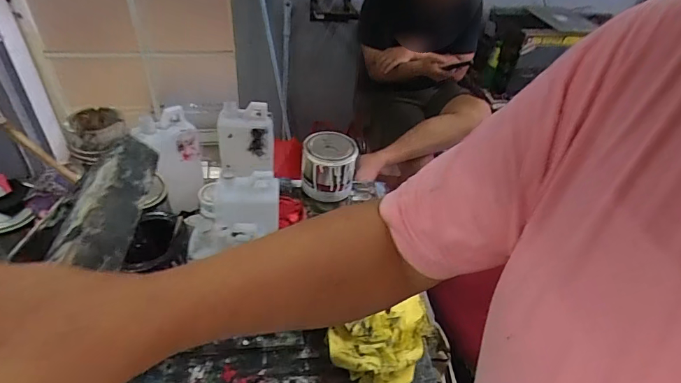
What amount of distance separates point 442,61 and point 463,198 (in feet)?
4.37

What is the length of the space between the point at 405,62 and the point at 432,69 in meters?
0.14

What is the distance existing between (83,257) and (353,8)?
196.8 centimetres

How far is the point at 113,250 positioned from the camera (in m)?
0.28

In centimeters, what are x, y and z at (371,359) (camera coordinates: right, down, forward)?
(4.6, 24.8, 60.9)

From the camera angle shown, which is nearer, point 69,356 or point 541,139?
point 69,356

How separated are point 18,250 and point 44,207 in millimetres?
232

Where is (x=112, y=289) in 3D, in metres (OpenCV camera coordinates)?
(-0.122, 0.052, 0.220)

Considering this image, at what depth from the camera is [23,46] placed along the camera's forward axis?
203.7 centimetres

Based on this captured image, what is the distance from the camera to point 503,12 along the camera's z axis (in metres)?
2.14

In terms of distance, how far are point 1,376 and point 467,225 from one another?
0.28m

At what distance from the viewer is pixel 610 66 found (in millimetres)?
240

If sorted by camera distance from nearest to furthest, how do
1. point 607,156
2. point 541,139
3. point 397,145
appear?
point 607,156
point 541,139
point 397,145

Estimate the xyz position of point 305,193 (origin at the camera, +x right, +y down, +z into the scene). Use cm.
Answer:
(-7.4, 0.5, 88.1)

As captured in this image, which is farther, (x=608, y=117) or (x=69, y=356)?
(x=608, y=117)

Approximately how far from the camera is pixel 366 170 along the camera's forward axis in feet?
5.19

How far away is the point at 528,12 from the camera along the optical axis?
7.237 ft

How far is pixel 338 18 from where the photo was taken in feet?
6.57

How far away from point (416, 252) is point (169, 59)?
2197 millimetres

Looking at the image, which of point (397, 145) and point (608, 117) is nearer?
point (608, 117)

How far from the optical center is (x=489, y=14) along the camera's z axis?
6.888ft

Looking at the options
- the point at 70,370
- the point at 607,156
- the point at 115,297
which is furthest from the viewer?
the point at 607,156

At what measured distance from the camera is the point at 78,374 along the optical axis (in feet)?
0.63
